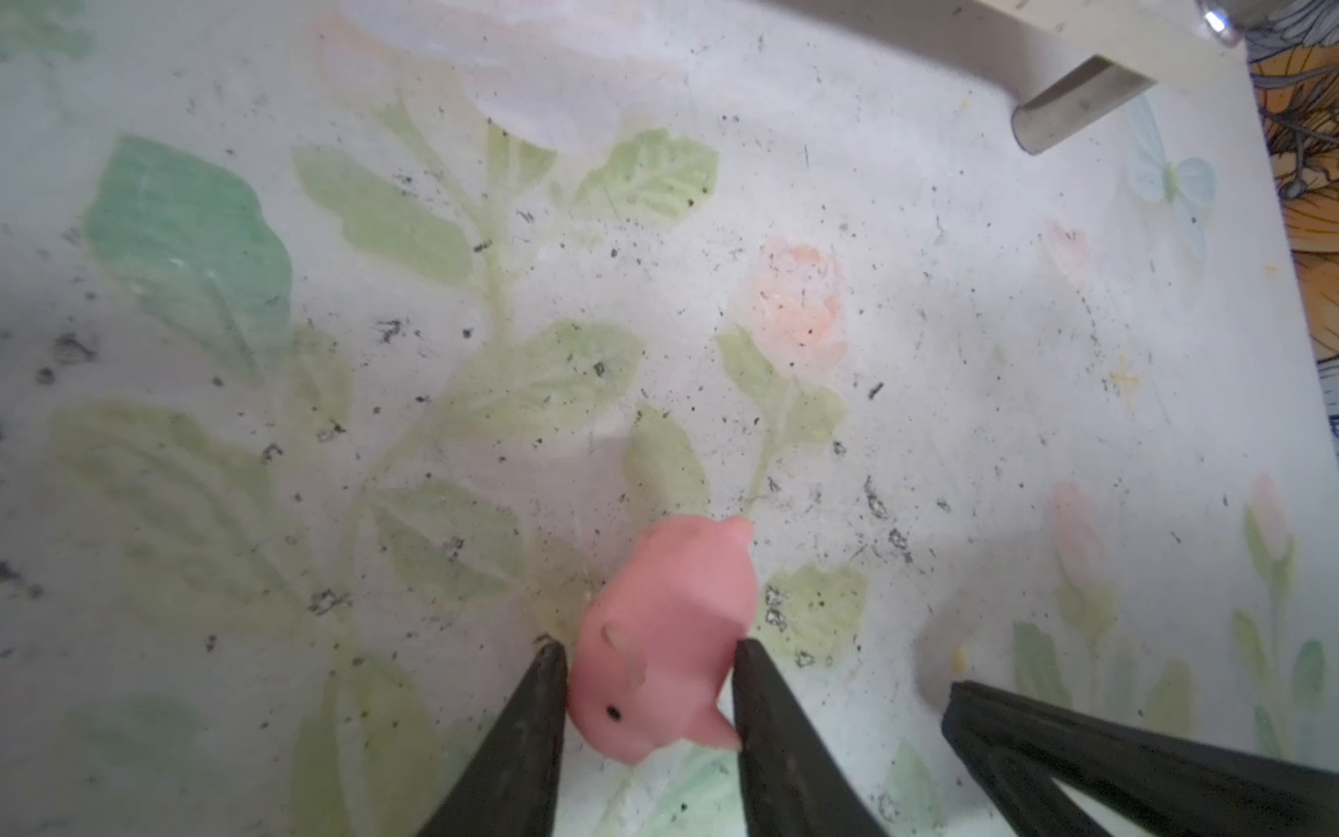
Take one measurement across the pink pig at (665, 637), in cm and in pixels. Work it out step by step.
Real span ≈ 3.1 cm
Opposite edges: (581, 627), (734, 646)
Span in the image = √((734 - 581)² + (646 - 627)²) = 154 px
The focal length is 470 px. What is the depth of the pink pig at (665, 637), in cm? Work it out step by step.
Depth = focal length · real span / span in the image = 470 · 3.1 / 154 = 9.5 cm
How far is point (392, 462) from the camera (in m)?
0.11
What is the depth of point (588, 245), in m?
0.14
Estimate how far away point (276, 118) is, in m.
0.11
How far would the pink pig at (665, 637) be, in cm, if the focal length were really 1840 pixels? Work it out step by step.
Depth = focal length · real span / span in the image = 1840 · 3.1 / 154 = 37.0 cm
